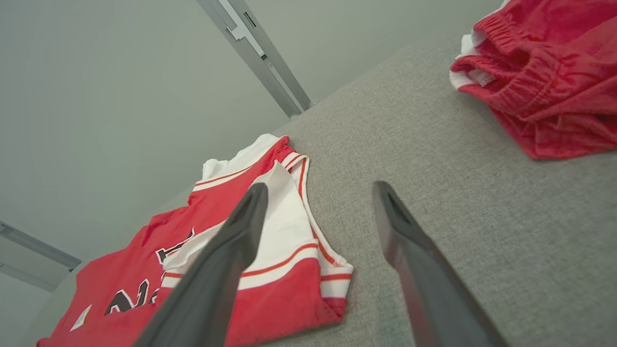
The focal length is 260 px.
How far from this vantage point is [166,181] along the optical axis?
808 millimetres

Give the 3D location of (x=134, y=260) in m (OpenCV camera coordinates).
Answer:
(-0.225, 0.113, 0.341)

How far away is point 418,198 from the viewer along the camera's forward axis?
18.0 cm

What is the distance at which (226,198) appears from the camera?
311mm

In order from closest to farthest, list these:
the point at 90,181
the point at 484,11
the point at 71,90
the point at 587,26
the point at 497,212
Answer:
the point at 497,212 → the point at 587,26 → the point at 484,11 → the point at 71,90 → the point at 90,181

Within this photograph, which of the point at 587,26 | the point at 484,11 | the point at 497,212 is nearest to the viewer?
the point at 497,212

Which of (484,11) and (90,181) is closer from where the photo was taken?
(484,11)

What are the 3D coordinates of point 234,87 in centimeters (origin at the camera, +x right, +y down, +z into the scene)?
(-18.6, -22.1, 66.8)

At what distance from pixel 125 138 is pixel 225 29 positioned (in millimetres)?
406

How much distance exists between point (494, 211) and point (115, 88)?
0.787 metres

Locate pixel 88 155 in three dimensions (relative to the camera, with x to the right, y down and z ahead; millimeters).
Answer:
(-614, -49, 728)

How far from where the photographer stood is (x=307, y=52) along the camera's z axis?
635mm

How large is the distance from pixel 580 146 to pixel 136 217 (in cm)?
104.5

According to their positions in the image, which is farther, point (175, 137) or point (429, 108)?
point (175, 137)

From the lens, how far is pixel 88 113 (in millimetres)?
658

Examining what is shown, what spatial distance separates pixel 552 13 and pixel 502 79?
0.086 m

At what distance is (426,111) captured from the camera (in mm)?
233

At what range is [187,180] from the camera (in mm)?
814

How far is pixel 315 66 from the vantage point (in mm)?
657

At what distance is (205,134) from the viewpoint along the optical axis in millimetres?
731

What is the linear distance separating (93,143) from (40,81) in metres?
0.179

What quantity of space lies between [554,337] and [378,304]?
0.258ft

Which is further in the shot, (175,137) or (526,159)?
(175,137)
